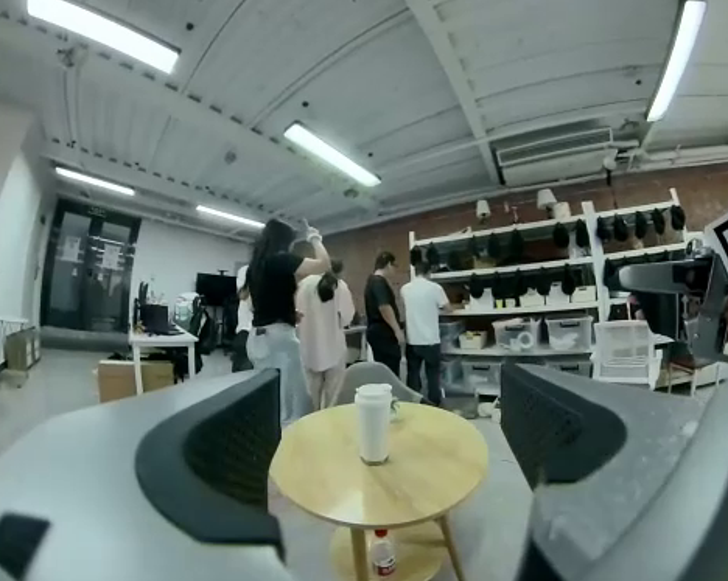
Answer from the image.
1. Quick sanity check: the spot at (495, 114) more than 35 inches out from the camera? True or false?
true
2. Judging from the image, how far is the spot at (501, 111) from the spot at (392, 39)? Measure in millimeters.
1328 millimeters
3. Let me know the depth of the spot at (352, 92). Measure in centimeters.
166.7 centimeters
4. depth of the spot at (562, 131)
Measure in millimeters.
1652 millimeters
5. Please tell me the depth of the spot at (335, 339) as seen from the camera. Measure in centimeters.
186.4 centimeters
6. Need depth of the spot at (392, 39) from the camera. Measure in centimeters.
111.0 centimeters
